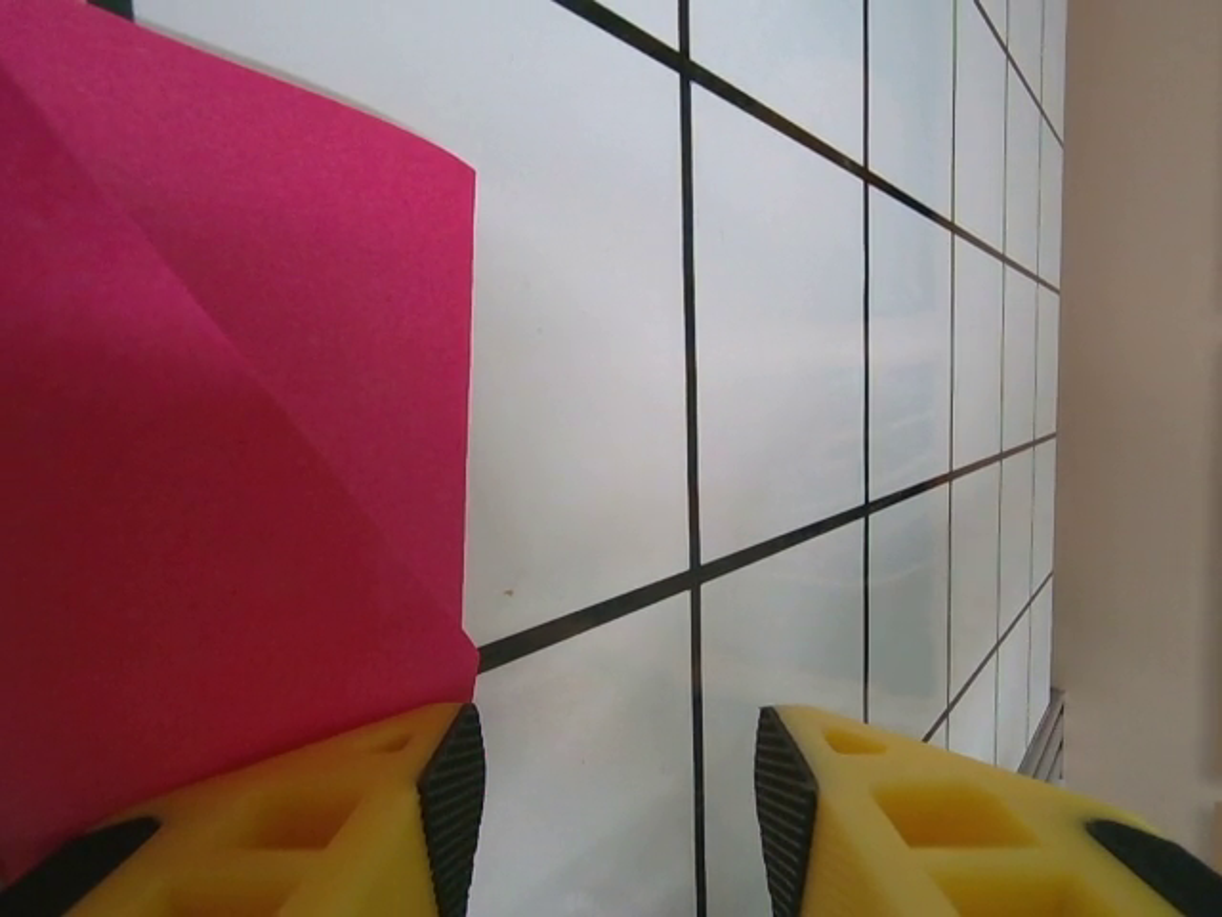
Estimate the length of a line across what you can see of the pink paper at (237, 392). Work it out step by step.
Physical size ≈ 7.1 cm
Edge pixels: (237, 67), (237, 763)
Apparent size = 763 - 67 = 696 px
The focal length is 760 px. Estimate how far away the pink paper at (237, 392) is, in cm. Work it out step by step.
Depth = focal length · physical size / apparent size = 760 · 7.1 / 696 = 7.8 cm
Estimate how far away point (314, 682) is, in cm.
8.3
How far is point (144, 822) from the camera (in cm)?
6.5
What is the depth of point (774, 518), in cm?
18.2
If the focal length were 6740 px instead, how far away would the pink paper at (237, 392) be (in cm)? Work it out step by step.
Depth = focal length · physical size / apparent size = 6740 · 7.1 / 696 = 68.8 cm
